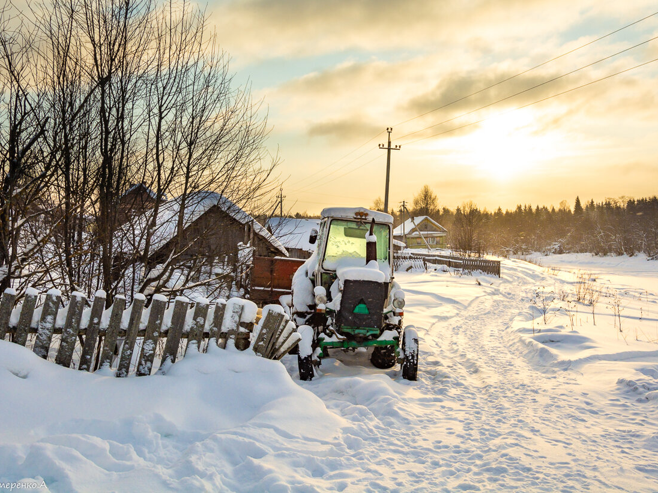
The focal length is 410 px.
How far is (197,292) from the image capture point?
763cm

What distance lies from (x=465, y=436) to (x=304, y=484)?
189 cm

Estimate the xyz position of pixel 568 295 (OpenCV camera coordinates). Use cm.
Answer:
(918, 188, 1539)

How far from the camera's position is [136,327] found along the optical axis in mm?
4167

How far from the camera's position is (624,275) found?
2923cm

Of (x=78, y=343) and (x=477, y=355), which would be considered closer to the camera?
(x=78, y=343)

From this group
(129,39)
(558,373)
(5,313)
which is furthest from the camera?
(558,373)

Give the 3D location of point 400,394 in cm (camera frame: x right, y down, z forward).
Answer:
(90, 185, 509)

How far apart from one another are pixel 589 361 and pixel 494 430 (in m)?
3.67

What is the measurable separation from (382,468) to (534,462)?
51.1 inches

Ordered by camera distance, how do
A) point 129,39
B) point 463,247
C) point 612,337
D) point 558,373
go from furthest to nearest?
point 463,247
point 612,337
point 558,373
point 129,39

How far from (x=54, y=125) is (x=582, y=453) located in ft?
20.7

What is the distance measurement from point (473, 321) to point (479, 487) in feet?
27.1

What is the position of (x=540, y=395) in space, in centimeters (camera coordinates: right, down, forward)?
(271, 191, 517)

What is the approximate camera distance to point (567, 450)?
3576 mm

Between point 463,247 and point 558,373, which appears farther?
point 463,247

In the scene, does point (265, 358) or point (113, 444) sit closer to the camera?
point (113, 444)

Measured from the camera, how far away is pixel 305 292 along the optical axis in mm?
6857

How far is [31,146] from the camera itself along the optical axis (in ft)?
15.3

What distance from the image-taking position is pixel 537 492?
286 cm

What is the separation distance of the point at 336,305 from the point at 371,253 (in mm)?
958

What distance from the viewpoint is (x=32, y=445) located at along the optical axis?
2.56 m

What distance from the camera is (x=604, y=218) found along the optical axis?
3052 inches
